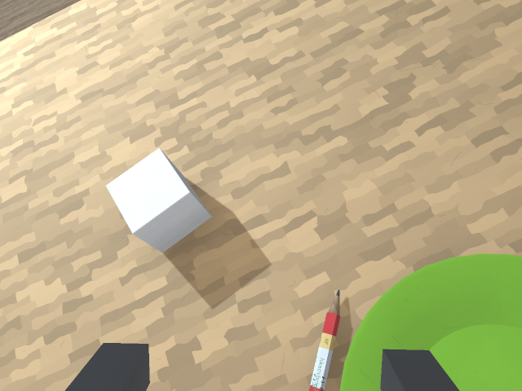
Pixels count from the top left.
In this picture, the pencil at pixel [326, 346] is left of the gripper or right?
right
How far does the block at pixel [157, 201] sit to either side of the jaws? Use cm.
left by 8.2
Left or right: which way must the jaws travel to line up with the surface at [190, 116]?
left
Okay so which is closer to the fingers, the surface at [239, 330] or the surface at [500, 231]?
surface at [239, 330]
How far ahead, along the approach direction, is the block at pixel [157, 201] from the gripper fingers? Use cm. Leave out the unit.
19.6
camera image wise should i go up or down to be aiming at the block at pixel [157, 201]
up
